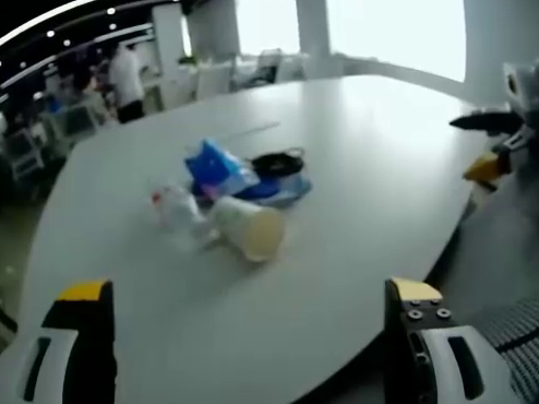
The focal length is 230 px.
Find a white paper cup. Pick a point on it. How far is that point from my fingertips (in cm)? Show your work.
Where the fingertips would meet: pixel (241, 276), depth ≈ 12.4 cm
White paper cup: pixel (252, 227), depth ≈ 25.0 cm
Ahead = object depth - fingertip depth = 25.0 - 12.4 = 12.6 cm
Right of the fingertips ≈ 0.9 cm
Down from the fingertips ≈ -0.6 cm
Straight-line distance = √(ahead² + right² + down²) = √(12.6² + 0.9² + (-0.6)²) = 12.6 cm
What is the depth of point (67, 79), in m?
2.105
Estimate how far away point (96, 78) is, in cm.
231.8
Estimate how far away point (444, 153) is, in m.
0.456
